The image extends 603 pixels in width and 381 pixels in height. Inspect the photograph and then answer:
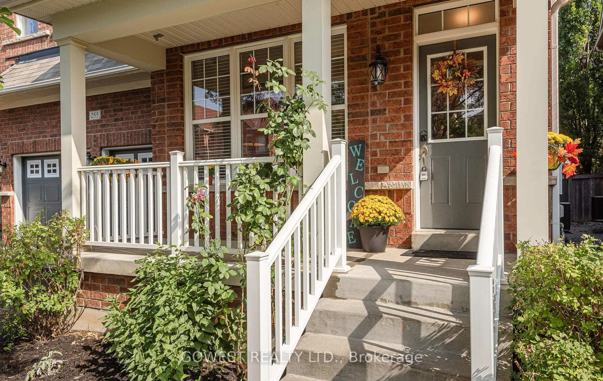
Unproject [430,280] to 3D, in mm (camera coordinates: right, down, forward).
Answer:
(934, 655, 3084)

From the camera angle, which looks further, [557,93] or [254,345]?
[557,93]

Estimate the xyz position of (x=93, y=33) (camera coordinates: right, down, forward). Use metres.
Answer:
(-2.24, -1.70, 4.58)

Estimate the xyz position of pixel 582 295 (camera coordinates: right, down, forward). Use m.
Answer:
(1.38, 0.52, 2.09)

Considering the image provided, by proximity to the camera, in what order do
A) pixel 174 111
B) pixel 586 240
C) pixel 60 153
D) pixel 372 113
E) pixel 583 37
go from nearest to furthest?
pixel 586 240, pixel 372 113, pixel 174 111, pixel 60 153, pixel 583 37

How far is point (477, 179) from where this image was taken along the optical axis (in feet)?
14.5

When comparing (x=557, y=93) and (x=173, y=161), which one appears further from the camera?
(x=557, y=93)

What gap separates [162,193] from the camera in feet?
18.9

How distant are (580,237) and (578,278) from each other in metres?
6.65

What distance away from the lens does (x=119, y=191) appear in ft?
21.7

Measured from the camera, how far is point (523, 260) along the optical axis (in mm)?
2402

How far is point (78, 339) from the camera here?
4.29 meters

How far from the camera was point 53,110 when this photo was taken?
25.0 feet

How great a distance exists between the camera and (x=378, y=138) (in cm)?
480

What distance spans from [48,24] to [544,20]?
556 centimetres

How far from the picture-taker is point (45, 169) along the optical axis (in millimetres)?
7914

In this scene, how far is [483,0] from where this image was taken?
14.3ft

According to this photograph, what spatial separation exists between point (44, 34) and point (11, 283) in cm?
568

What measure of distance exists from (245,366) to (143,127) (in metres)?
4.68

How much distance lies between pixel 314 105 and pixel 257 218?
3.41ft

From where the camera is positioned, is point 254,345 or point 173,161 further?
point 173,161

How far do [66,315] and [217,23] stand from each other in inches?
145

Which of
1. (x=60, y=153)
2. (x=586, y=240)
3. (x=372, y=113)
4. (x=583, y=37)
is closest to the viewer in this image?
(x=586, y=240)
